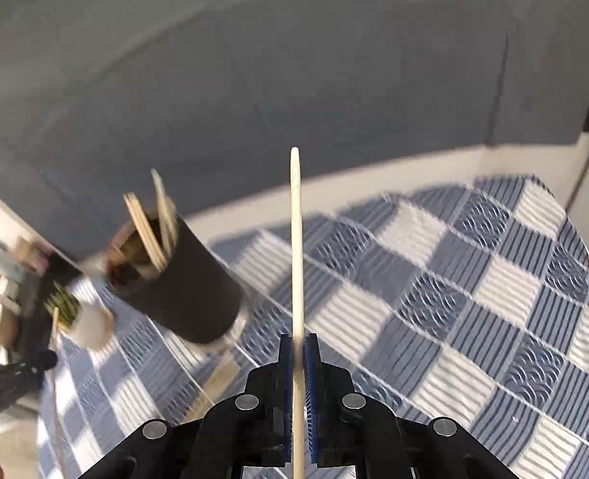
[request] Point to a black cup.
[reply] (x=181, y=282)
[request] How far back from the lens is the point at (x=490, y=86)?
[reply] 32.2 centimeters
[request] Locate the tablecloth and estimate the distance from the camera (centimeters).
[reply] (x=461, y=315), 29.0 centimeters
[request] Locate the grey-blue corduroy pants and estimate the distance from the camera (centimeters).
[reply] not visible
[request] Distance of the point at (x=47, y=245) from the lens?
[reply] 52.8 centimeters
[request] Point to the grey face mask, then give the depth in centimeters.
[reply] no grey face mask in view
